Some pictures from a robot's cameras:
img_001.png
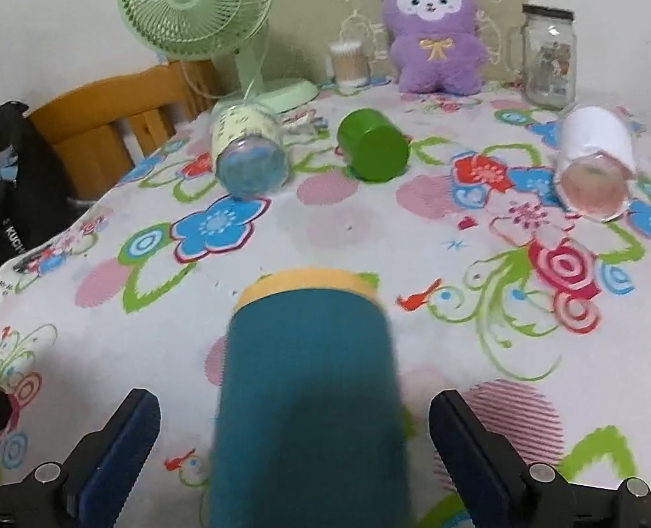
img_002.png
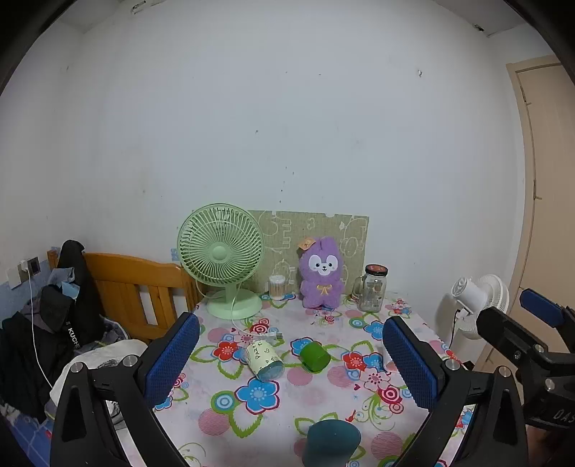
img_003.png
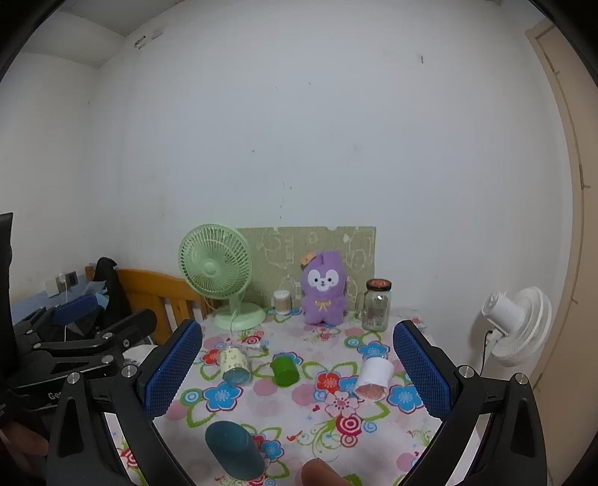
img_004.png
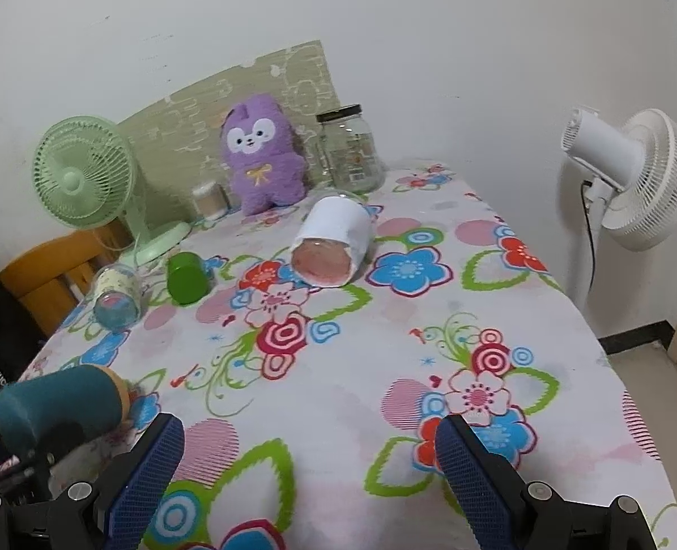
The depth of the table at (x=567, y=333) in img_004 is 0.206 m.
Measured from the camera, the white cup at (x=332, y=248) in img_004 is 0.311 m away.
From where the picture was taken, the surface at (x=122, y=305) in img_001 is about 0.239 m away.
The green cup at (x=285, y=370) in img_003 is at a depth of 0.419 m.
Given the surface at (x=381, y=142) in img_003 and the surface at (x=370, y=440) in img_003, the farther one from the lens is the surface at (x=381, y=142) in img_003.
